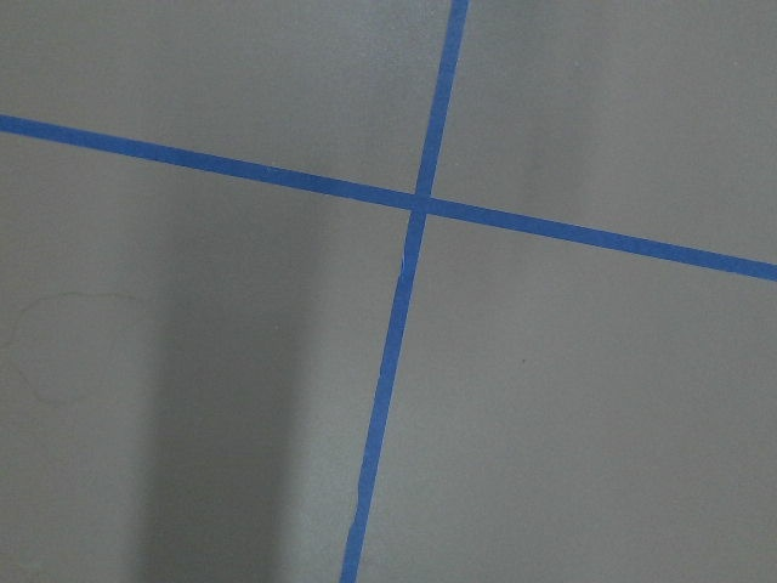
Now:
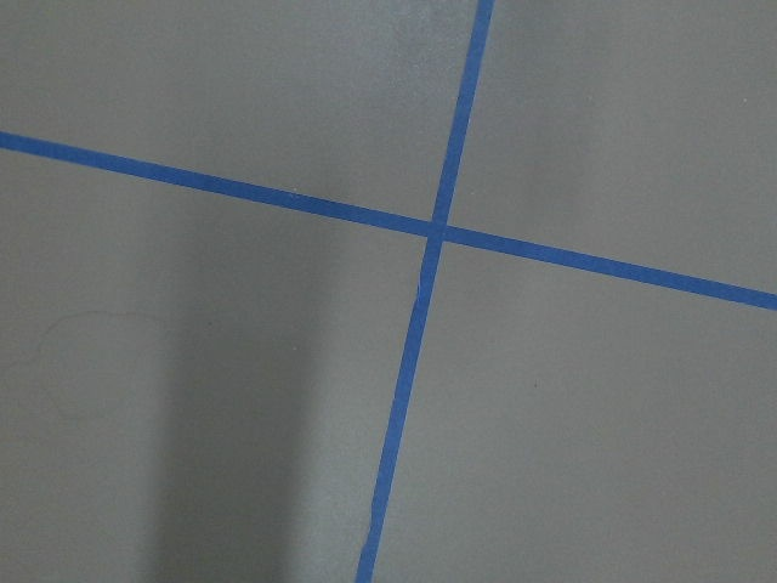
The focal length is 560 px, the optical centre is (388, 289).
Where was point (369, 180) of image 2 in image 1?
[350, 152]
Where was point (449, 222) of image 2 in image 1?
[433, 195]
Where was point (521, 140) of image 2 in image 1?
[506, 108]
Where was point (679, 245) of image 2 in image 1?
[669, 215]
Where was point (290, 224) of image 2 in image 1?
[269, 199]
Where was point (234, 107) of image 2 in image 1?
[209, 79]
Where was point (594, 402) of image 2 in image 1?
[584, 376]
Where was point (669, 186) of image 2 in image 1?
[658, 154]
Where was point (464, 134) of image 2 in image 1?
[447, 103]
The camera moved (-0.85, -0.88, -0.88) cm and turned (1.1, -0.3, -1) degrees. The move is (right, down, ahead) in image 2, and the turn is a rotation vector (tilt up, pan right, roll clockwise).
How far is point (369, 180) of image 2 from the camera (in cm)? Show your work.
Same point in image 1: (350, 152)
Lens distortion: small
Without the rotation = (350, 152) rotated by (-1.1, 0.3, 1) degrees = (355, 163)
Parallax in y = 163 - 180 = -17 px
Pixels from centre = 163 - 289 = -126 px
Depth = (focal length * move down - pixels from centre * move ahead) / parallax = (560 * (-0.88) - (-126) * (-0.88)) / (-17) = (-492.8 - 110.88) / (-17) = -603.68 / (-17) = 35.5 cm
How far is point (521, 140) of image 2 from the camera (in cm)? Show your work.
Same point in image 1: (506, 108)
Lens distortion: small
Without the rotation = (506, 108) rotated by (-1.1, 0.3, 1) degrees = (511, 122)
Parallax in y = 122 - 140 = -18 px
Pixels from centre = 122 - 289 = -167 px
Depth = (focal length * move down - pixels from centre * move ahead) / parallax = (560 * (-0.88) - (-167) * (-0.88)) / (-18) = (-492.8 - 146.96) / (-18) = -639.76 / (-18) = 35.5 cm
